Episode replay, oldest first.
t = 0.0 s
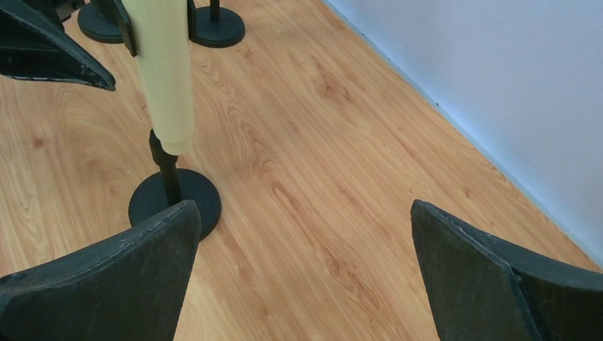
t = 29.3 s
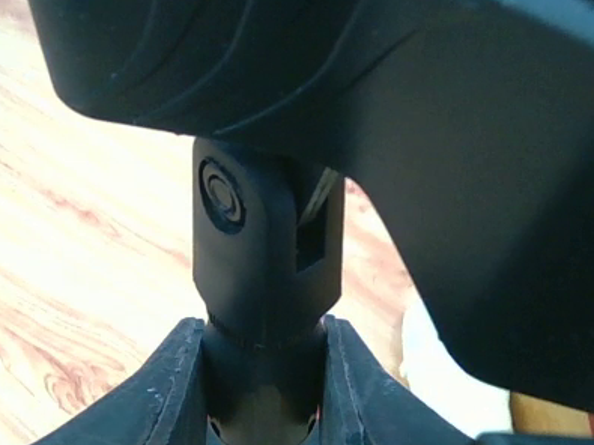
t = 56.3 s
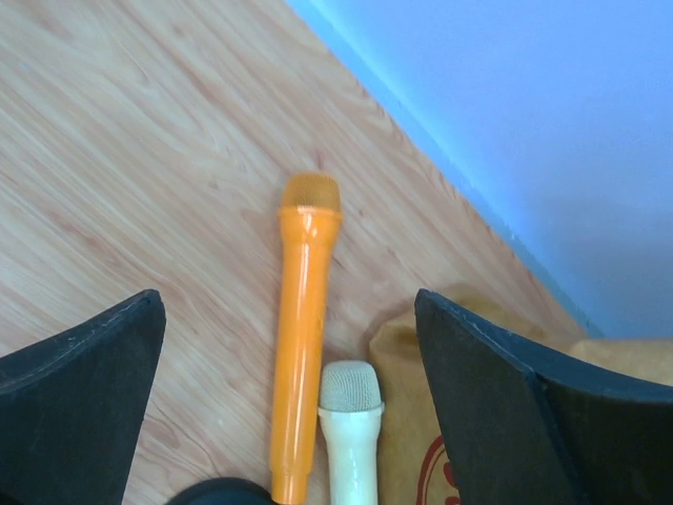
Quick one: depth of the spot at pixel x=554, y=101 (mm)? It's roughly 358 mm from the lens.
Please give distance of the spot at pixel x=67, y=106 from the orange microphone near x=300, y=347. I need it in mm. About 231 mm, straight-line.
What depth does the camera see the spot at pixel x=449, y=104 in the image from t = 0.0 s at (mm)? Close to 665 mm.
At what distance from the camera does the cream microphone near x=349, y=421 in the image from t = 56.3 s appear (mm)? Around 315 mm.
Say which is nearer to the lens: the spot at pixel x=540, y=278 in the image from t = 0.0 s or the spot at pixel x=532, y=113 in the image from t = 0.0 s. Should be the spot at pixel x=540, y=278 in the image from t = 0.0 s.
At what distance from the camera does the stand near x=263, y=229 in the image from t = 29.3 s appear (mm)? About 99 mm.
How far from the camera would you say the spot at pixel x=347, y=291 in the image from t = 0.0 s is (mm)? 442 mm, roughly.
